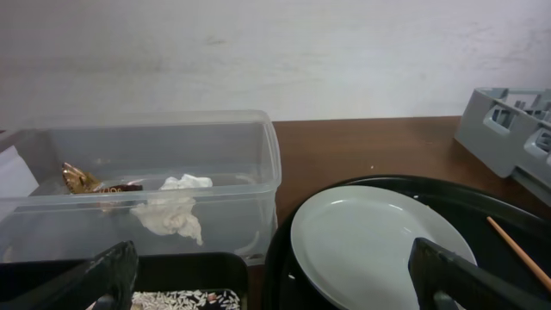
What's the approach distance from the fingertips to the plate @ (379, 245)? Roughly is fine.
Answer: 17 cm
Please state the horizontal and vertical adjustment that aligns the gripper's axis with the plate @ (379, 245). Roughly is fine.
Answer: 12 cm right / 16 cm down
